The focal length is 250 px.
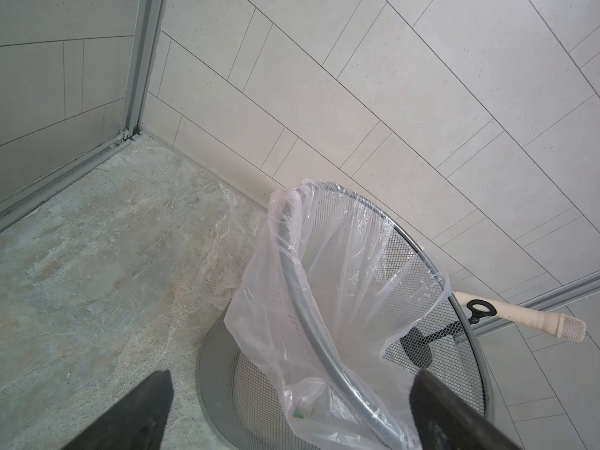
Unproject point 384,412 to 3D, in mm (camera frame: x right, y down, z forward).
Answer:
(52, 107, 150)

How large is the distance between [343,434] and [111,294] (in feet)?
1.152

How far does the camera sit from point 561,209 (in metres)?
0.614

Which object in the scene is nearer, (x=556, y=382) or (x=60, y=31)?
(x=60, y=31)

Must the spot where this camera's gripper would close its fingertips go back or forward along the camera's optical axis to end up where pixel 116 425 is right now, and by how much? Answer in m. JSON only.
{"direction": "back", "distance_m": 0.030}

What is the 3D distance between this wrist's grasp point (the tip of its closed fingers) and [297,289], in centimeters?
7.7

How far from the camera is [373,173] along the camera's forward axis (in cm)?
62.9

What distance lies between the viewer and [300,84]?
542 mm

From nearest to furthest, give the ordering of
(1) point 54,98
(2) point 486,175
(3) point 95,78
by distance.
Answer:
(1) point 54,98
(3) point 95,78
(2) point 486,175

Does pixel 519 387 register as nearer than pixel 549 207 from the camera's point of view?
No

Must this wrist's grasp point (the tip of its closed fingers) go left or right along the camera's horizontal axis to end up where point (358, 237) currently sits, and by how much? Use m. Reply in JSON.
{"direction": "right", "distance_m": 0.085}

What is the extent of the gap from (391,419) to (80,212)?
483mm

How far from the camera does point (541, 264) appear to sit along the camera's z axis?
27.90 inches

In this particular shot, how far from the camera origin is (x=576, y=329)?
48.4cm

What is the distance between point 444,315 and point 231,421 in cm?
31.6

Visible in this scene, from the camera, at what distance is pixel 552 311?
754mm

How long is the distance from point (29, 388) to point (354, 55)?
0.658 m

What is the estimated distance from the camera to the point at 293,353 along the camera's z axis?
16.2 centimetres

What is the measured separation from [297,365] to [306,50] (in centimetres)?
53.3

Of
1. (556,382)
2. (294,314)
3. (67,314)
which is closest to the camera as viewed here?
(294,314)

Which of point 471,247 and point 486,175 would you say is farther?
point 471,247

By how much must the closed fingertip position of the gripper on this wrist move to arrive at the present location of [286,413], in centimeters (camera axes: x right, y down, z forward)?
(-0.5, 5.6, 5.9)

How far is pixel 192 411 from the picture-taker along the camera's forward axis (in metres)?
0.317

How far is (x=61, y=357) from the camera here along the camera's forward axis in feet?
0.905

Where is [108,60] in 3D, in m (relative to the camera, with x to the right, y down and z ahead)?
(-0.328, -0.262, 0.429)

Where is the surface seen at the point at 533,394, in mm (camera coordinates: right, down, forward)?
(659, 449, 715)

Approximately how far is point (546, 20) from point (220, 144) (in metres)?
0.647
